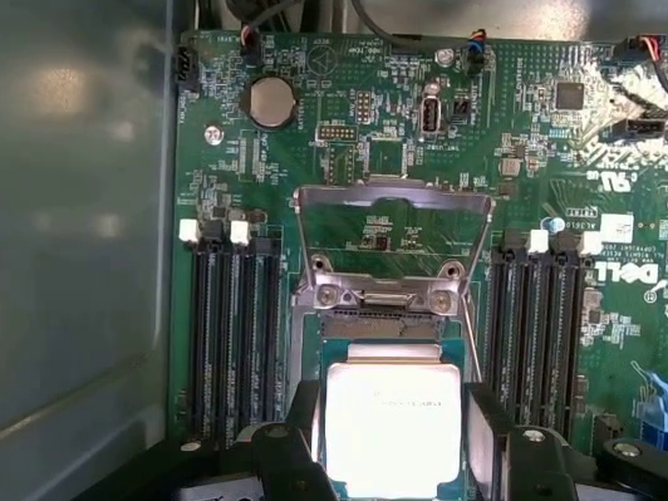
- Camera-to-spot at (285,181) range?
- ~208 mm
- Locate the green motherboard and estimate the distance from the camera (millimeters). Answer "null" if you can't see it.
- (364,99), 203 mm
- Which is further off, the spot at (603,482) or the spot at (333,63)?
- the spot at (333,63)
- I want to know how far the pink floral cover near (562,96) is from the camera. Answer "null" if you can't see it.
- null
